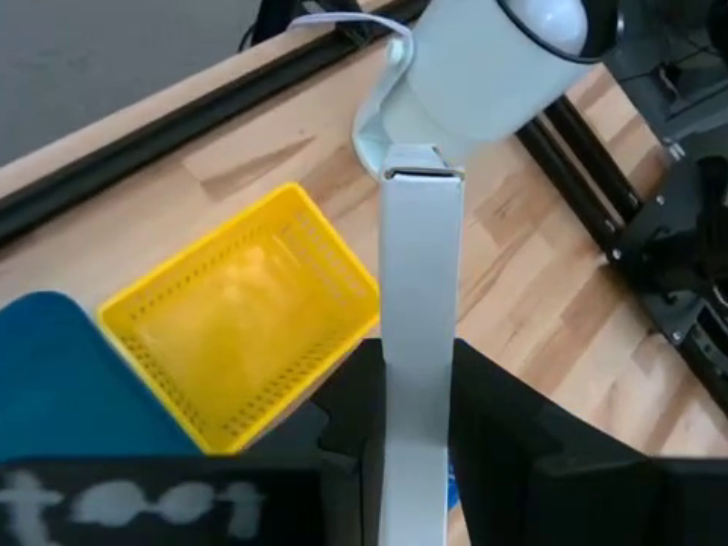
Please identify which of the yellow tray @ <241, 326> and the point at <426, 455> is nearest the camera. point at <426, 455>
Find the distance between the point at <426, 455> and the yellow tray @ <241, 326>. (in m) 0.271
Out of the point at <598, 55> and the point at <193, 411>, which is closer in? point at <598, 55>
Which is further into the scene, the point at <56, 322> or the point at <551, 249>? point at <551, 249>
